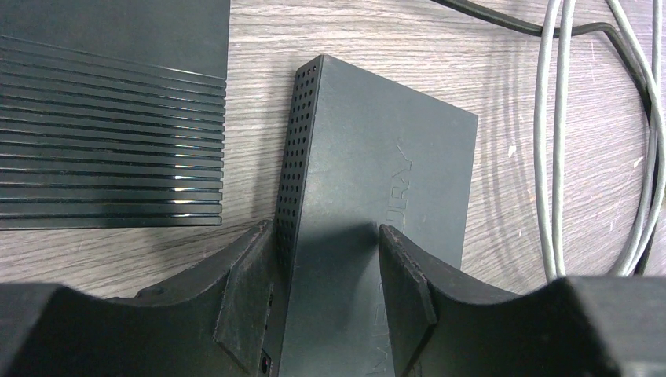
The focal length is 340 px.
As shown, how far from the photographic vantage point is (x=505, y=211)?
0.24 meters

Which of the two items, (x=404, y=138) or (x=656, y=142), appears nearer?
(x=404, y=138)

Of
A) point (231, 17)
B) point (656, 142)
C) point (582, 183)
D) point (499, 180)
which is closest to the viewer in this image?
point (231, 17)

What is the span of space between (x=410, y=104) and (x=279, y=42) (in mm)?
65

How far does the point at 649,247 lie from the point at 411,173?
39.9cm

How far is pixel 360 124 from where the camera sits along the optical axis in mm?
142

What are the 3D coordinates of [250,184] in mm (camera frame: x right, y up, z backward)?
(-35, 3, -146)

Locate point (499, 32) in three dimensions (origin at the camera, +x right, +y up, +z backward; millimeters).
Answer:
(116, 109, -232)

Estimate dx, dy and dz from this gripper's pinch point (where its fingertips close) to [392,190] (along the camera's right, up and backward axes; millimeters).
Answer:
(29, 18, -2)

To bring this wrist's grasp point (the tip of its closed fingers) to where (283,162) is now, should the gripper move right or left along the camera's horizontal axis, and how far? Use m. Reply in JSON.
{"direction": "left", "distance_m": 0.019}

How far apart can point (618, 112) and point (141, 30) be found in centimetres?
41.6

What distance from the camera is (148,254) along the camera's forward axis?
12.7 centimetres

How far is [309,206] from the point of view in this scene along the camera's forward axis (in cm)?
13.2

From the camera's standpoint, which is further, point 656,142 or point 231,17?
point 656,142

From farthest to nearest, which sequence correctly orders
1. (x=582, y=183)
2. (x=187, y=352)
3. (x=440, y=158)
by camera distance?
(x=582, y=183) → (x=440, y=158) → (x=187, y=352)

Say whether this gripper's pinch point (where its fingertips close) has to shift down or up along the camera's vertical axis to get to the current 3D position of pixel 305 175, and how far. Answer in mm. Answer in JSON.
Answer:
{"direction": "up", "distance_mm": 24}

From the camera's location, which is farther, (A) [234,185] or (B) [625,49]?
(B) [625,49]

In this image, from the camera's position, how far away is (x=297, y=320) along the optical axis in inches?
5.21

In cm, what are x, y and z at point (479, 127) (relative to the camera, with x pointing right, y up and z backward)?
(9.7, 4.2, -22.4)

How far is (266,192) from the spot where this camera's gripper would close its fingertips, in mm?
32

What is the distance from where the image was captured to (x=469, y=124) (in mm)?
175

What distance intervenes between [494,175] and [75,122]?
0.23 metres

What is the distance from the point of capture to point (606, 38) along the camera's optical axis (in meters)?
0.32

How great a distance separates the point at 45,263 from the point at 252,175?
0.08m

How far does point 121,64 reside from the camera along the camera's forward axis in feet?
0.33

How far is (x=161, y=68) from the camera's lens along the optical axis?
0.11 meters

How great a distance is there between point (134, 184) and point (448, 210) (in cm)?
13.6
